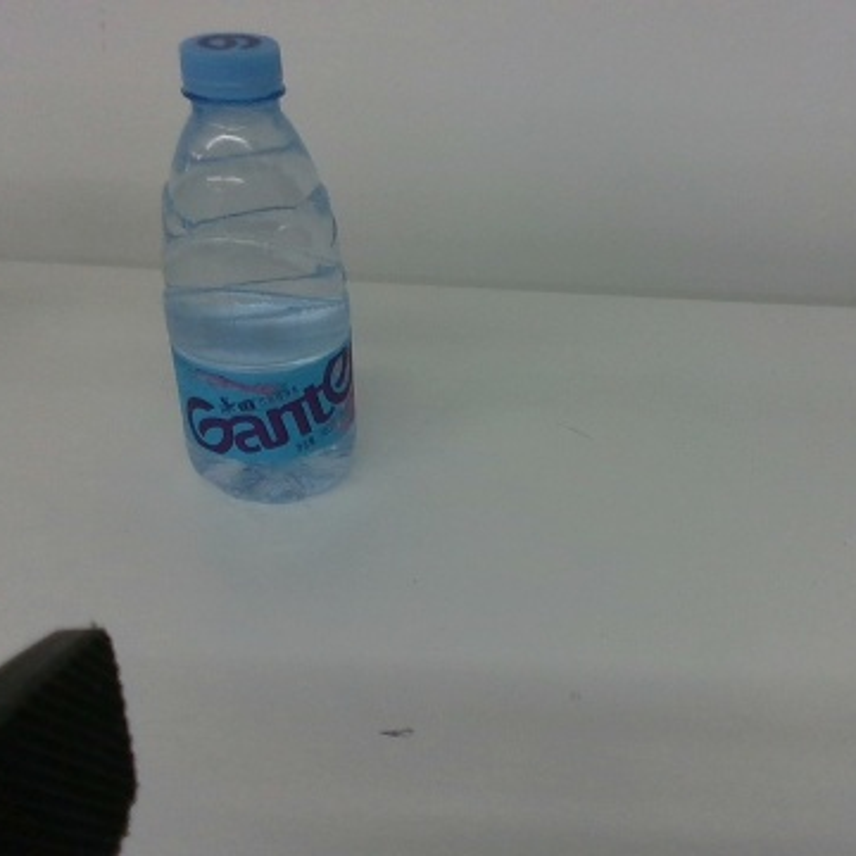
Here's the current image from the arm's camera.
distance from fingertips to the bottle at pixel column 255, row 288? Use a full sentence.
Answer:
The gap from the gripper tips to the bottle at pixel column 255, row 288 is around 27.4 centimeters.
